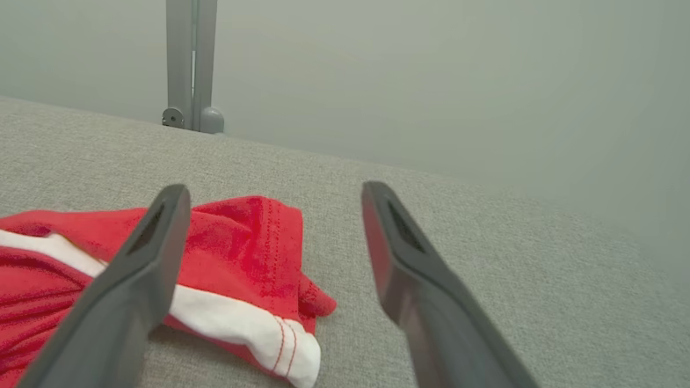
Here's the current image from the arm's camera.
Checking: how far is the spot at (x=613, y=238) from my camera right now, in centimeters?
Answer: 40.7 centimeters.
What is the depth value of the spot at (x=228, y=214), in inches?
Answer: 8.9 inches.
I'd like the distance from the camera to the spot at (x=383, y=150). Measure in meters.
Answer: 0.738 meters.
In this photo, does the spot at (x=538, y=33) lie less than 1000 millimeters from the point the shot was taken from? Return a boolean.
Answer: True
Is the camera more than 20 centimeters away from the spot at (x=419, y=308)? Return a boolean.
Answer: False
